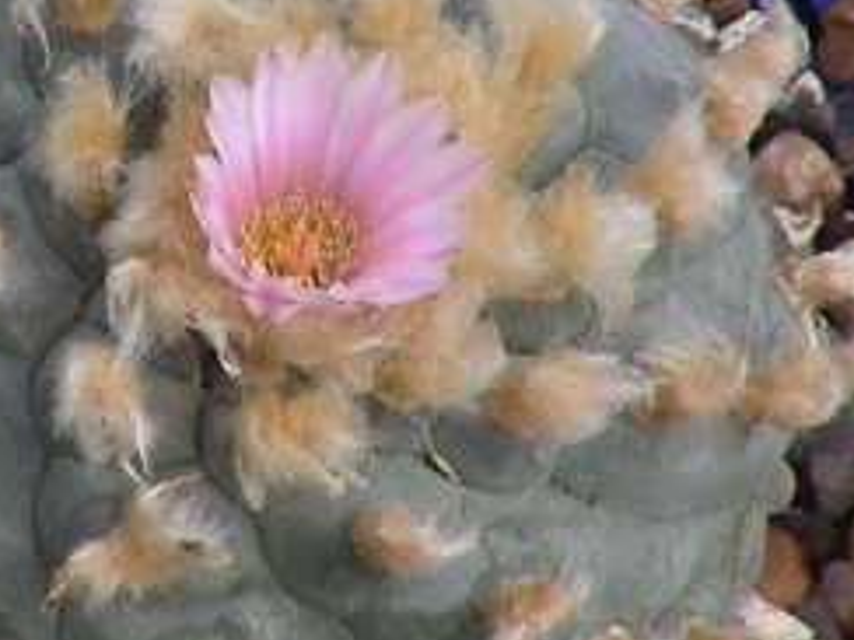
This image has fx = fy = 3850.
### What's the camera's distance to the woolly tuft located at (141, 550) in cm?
25.8 cm

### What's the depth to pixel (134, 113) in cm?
26.8 cm

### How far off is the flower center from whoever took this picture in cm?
26.3 cm

